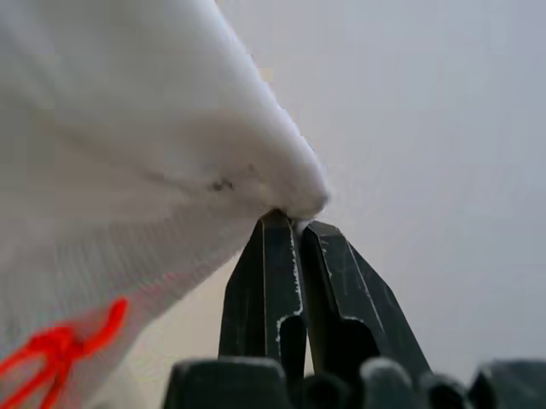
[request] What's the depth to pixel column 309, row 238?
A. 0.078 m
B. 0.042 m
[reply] A
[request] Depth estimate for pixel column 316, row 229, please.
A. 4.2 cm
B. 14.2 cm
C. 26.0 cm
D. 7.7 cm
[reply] D
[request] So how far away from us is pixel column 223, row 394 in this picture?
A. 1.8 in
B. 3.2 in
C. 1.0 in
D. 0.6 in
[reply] A
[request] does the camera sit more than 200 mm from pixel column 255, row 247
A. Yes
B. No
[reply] B
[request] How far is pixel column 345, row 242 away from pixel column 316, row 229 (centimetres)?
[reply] 0.7 cm
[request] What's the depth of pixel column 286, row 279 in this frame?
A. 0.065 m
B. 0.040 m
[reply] A
